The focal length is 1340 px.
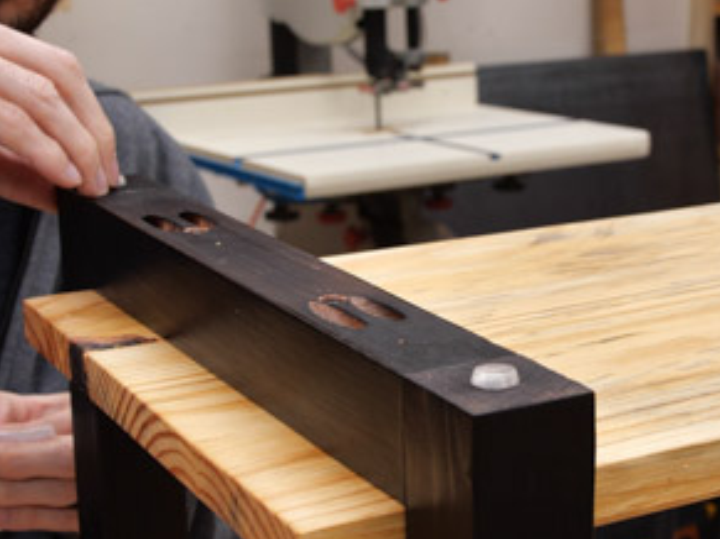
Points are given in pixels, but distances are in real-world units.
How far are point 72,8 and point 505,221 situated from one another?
1163mm

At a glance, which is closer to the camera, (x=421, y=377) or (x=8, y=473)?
(x=421, y=377)

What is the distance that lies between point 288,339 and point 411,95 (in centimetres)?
254

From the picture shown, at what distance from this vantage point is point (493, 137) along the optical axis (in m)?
2.72

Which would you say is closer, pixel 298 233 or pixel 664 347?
pixel 664 347

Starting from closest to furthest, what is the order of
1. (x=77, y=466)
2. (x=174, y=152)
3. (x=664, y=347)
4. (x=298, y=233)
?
(x=664, y=347) < (x=77, y=466) < (x=174, y=152) < (x=298, y=233)

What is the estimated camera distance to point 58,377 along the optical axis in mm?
1203

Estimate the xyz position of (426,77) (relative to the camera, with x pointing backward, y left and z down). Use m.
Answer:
(-3.04, -0.15, -0.44)

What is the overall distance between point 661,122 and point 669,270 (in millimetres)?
3133

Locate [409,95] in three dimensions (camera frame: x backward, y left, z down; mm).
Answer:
(-3023, -113, -394)

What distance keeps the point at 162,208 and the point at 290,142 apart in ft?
6.60

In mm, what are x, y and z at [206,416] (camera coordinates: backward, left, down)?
(-555, 62, 60)

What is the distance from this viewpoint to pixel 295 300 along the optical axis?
537mm

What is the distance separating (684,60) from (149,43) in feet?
4.90

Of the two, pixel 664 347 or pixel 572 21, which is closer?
pixel 664 347

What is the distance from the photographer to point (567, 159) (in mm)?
2574

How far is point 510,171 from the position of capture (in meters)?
2.51

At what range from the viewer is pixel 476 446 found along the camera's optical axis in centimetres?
41

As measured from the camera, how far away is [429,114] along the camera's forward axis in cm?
305

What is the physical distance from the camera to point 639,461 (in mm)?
445

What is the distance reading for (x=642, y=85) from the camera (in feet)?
12.0

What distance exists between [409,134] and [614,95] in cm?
101

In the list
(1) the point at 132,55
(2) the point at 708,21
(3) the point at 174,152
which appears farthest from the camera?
(2) the point at 708,21
